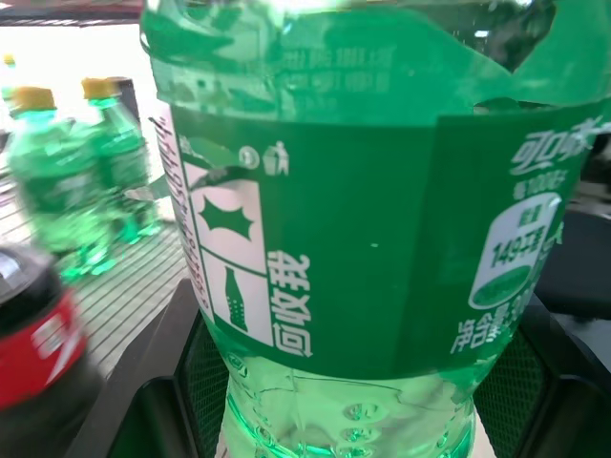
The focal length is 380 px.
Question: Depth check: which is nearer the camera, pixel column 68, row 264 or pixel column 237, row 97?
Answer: pixel column 237, row 97

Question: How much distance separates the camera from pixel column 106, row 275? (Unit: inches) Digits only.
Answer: 13.6

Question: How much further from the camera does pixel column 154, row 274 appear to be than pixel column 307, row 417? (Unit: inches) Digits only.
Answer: 11.3

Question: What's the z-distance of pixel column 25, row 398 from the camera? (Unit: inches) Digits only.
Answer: 6.4

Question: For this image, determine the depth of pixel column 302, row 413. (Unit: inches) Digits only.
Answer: 2.4

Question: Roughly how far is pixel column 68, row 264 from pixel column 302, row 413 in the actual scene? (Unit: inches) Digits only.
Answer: 12.8

